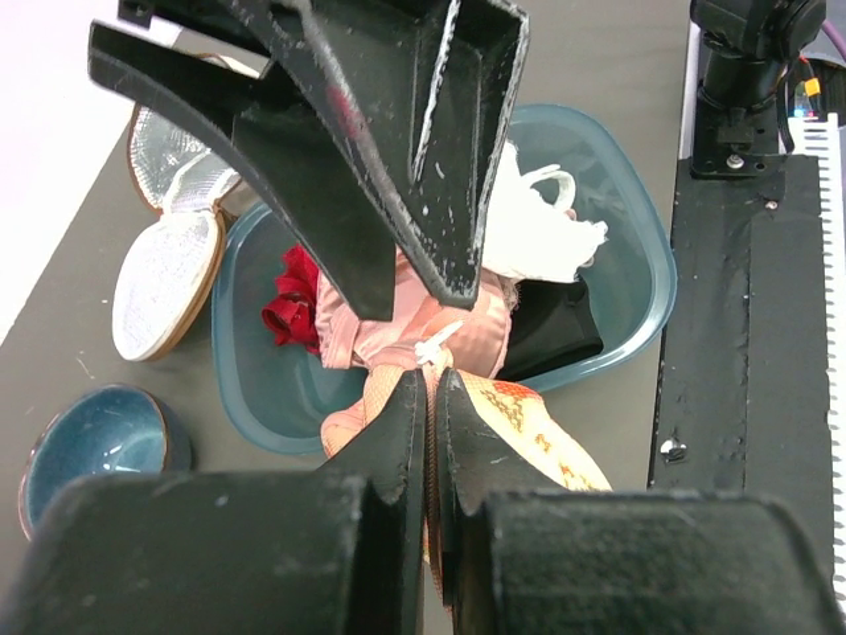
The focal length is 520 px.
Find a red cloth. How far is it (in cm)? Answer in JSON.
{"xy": [288, 316], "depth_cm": 46.6}
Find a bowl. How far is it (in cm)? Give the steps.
Position in the image: (119, 429)
Edges: (21, 482), (172, 415)
Apparent size = sqrt((172 - 21)**2 + (482 - 415)**2) = 165 px
Real size ~ 14.2 cm
Depth = focal length * real size / apparent size = 520 * 14.2 / 165 = 44.8 cm
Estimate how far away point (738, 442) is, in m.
0.372
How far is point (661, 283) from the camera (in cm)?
35.4
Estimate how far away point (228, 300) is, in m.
0.444
